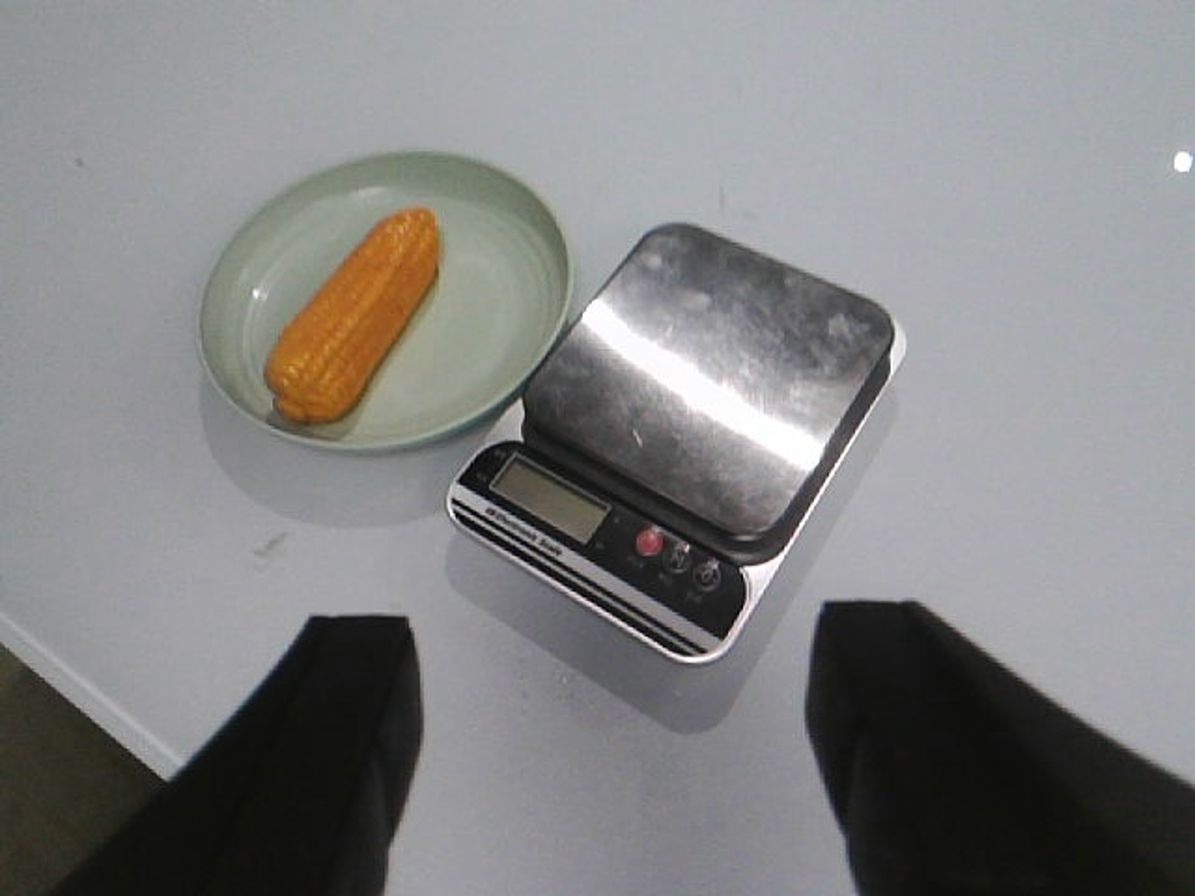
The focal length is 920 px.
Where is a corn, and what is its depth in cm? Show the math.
Location: (333, 344)
Endpoints: (319, 289), (396, 338)
Size in the image = sqrt((396 - 319)^2 + (338 - 289)^2) = 91 px
Real size ≈ 4.4 cm
Depth = focal length * real size / size in the image = 920 * 4.4 / 91 = 44.5 cm
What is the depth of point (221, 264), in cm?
49.7
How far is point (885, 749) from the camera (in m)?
0.088
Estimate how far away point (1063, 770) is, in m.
0.078
